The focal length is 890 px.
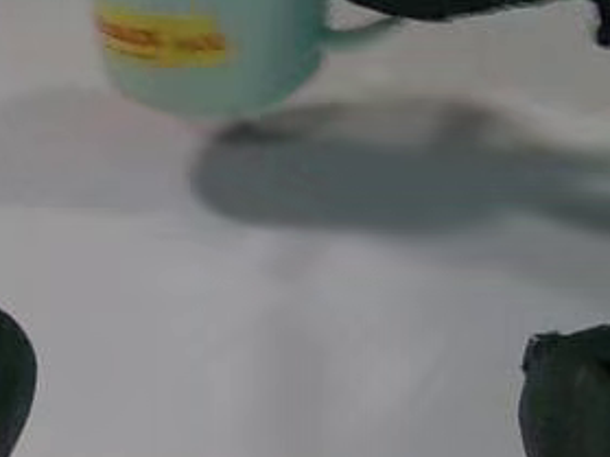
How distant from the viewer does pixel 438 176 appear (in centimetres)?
30.1

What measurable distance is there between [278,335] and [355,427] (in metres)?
0.039

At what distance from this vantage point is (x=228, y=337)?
25.4cm

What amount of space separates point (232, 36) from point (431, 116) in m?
0.098

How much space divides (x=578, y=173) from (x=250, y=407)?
13.3 centimetres

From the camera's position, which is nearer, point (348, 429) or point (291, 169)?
point (348, 429)

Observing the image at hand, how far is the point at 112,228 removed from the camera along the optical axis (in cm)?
29.9

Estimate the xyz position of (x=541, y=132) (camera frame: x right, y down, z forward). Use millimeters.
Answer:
(78, -32, 312)

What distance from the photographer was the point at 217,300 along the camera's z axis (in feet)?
0.876

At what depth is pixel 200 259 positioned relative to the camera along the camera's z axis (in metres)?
0.282

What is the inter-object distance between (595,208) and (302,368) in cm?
10.5

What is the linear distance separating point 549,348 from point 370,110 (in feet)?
0.790

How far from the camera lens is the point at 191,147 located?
1.080 ft

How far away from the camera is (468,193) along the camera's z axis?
0.292 meters

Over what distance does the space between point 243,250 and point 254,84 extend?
5.3cm

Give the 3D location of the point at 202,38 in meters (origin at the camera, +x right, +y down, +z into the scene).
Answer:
(-0.029, -0.053, 0.253)

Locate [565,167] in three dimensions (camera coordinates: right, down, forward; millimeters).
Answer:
(82, -19, 297)

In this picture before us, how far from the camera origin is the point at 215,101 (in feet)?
0.875

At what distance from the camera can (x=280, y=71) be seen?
10.55 inches
